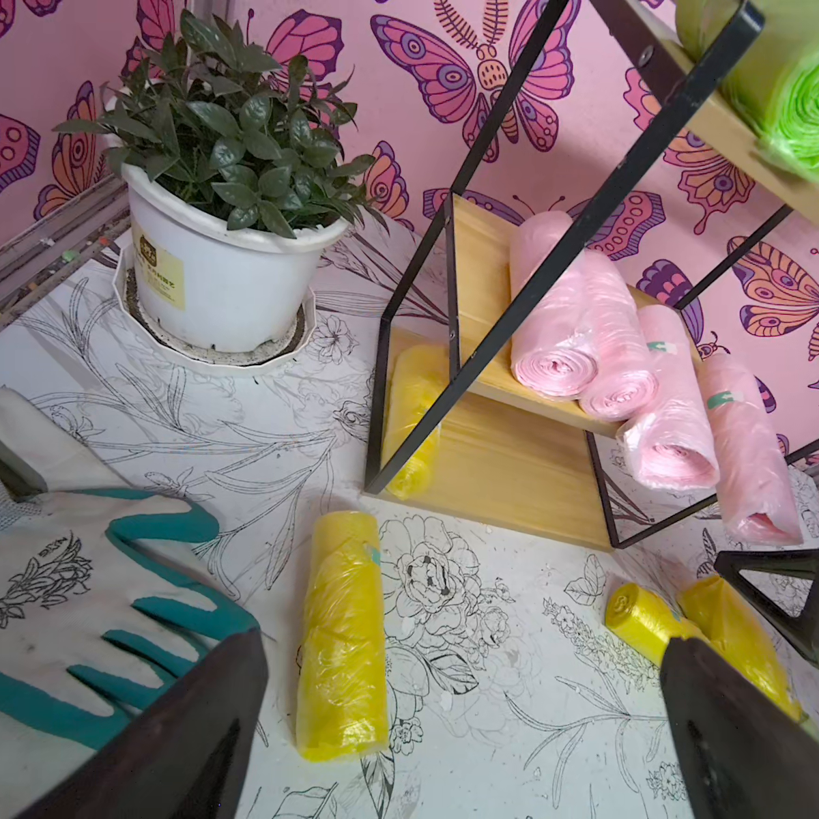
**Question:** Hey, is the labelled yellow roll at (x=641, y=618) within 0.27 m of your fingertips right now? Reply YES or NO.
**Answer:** NO

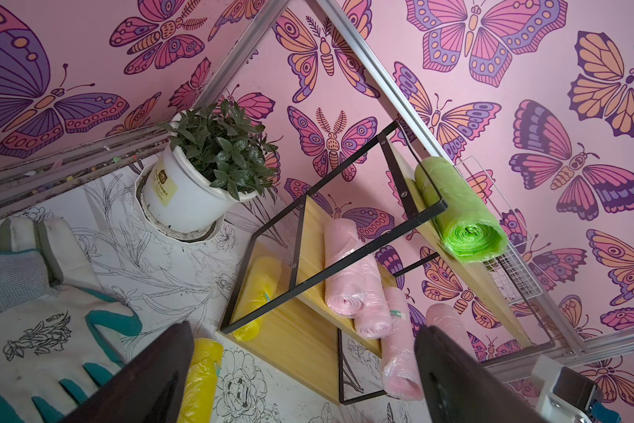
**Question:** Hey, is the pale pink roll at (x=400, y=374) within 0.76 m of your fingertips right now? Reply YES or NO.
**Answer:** YES

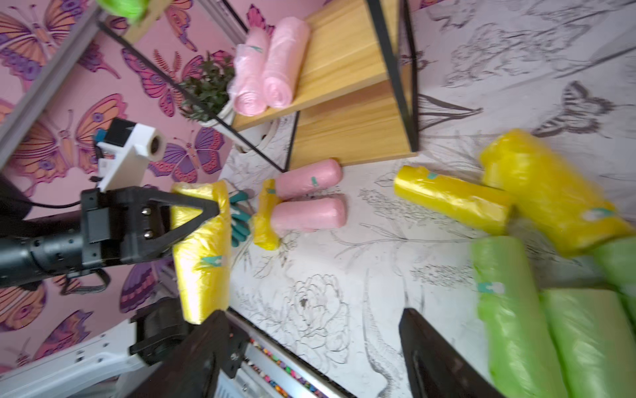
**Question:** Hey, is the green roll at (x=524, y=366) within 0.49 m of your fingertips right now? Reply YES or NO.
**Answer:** YES

